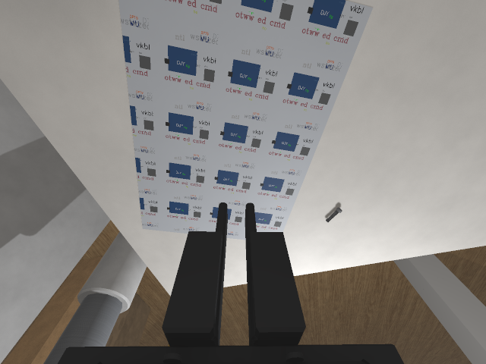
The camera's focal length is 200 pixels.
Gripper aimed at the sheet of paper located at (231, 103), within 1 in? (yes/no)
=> no
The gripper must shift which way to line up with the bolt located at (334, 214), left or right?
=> right
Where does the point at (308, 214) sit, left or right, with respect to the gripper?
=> right
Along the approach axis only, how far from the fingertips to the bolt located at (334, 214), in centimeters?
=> roughly 12.1 cm
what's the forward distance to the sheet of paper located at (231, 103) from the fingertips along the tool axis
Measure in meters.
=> roughly 0.128 m
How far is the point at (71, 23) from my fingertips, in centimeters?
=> roughly 21.6 cm
